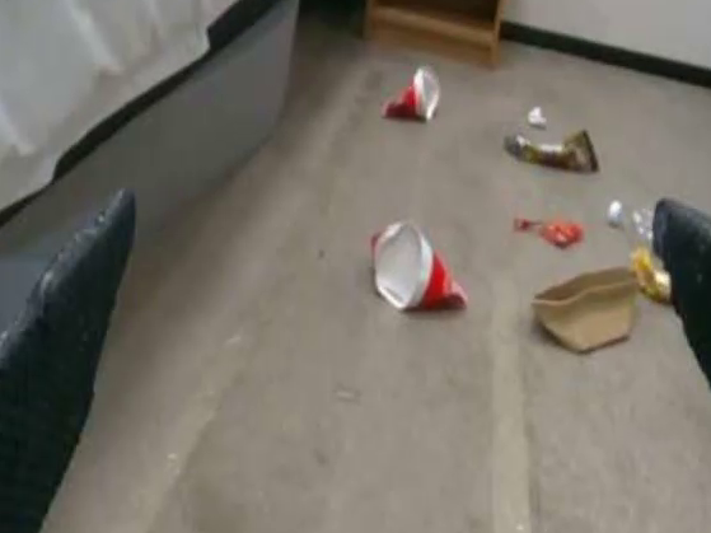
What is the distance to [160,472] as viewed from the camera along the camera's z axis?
0.624 meters

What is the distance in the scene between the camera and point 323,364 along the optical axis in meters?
0.793

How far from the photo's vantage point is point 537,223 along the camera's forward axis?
1138 millimetres

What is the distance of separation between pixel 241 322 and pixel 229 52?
387mm

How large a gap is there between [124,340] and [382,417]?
0.320m

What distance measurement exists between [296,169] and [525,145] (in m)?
0.510

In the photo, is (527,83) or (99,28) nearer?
(99,28)

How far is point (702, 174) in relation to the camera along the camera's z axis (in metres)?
1.455

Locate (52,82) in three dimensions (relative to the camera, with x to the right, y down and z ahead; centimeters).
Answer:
(-25.4, -11.6, 50.0)

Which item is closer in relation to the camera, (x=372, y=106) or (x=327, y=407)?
(x=327, y=407)

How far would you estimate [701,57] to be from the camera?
6.316 feet

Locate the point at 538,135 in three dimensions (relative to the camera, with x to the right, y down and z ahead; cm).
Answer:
(42.5, -23.0, 145.9)

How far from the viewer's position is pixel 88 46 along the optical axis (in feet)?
1.760

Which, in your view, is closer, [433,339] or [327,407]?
[327,407]

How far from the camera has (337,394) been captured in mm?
757

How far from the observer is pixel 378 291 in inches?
36.15

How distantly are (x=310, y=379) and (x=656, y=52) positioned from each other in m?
1.649

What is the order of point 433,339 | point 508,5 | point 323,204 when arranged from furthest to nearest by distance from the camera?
point 508,5 → point 323,204 → point 433,339

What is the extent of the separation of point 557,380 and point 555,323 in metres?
0.071

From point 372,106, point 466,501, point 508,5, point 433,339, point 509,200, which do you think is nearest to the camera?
point 466,501

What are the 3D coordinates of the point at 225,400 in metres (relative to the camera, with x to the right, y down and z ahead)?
(-0.148, 0.114, 0.713)

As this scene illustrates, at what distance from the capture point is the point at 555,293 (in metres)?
0.910

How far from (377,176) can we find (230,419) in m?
0.573
